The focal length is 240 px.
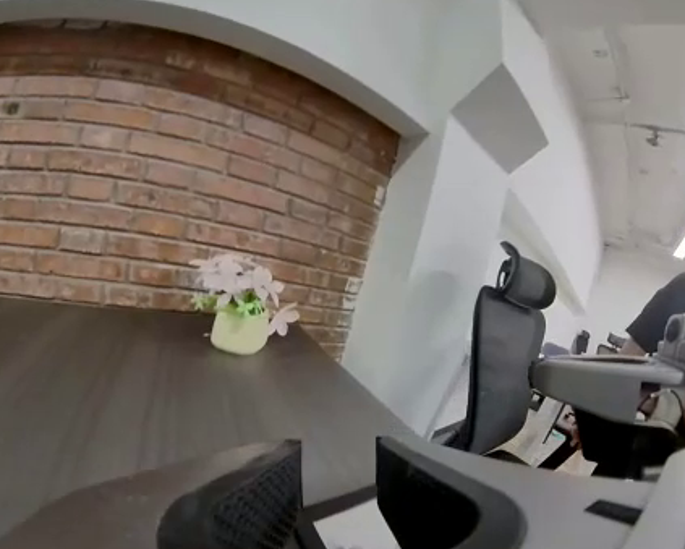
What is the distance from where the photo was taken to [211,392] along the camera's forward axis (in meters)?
0.287

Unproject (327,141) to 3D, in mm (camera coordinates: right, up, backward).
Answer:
(-40, 386, -682)

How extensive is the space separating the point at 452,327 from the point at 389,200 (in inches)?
19.61

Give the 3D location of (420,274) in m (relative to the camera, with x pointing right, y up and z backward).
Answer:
(0.222, 0.003, -0.688)

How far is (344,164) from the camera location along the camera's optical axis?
0.720 meters

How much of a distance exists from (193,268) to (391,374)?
2.095ft

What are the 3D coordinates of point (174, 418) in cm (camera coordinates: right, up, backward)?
(-19.7, -16.0, -21.6)

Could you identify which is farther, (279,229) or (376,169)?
(376,169)

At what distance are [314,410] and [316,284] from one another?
1.500 feet

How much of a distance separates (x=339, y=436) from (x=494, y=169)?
0.983 meters

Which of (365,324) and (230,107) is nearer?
(230,107)

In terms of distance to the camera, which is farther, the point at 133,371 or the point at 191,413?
the point at 133,371

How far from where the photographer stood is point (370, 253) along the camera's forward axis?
824mm

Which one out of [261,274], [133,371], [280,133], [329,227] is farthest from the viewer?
[329,227]

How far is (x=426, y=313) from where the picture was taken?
73.4 cm

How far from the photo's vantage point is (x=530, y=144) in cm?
73.8

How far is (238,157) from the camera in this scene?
1.861 ft

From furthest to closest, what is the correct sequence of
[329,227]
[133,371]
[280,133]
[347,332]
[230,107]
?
[347,332] > [329,227] > [280,133] > [230,107] > [133,371]

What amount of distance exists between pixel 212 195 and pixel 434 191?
57.8 centimetres

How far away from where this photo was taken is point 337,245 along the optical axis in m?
0.754

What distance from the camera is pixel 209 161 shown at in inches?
20.96

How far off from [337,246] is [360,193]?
0.608 feet

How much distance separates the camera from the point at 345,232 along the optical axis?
762mm
